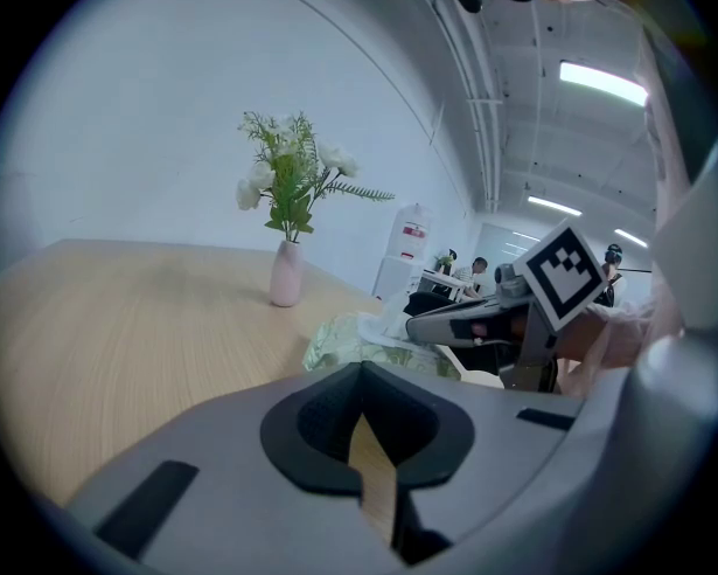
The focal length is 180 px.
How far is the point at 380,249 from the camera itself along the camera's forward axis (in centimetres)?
142.8

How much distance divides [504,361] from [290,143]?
342 mm

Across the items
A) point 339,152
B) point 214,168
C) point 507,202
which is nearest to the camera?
point 339,152

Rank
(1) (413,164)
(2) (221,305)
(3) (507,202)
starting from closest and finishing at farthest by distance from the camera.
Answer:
(2) (221,305)
(1) (413,164)
(3) (507,202)

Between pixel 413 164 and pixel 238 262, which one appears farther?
pixel 413 164

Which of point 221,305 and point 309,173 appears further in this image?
point 221,305

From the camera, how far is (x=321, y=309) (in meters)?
0.36

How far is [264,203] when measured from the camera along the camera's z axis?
0.67 m

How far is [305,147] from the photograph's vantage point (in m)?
0.19

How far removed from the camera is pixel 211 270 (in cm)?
36.8

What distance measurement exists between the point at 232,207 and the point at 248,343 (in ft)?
2.13

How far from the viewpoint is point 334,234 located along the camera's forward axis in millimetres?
1030

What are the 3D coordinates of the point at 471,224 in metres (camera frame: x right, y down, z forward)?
(2.706, -1.493, 3.663)

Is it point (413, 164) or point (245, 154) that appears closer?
point (245, 154)

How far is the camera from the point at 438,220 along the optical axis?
2194 millimetres

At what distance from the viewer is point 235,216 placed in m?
0.60

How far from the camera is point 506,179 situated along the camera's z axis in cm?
304.1

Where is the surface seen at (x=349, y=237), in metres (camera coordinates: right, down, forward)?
(-0.062, -0.328, 1.129)

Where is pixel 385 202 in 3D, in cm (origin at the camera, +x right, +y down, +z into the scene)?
(20.8, -65.9, 127.0)

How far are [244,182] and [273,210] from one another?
0.244 ft

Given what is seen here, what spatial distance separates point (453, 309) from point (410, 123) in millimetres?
1720

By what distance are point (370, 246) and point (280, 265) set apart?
108.8cm

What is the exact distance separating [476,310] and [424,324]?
0.177 feet
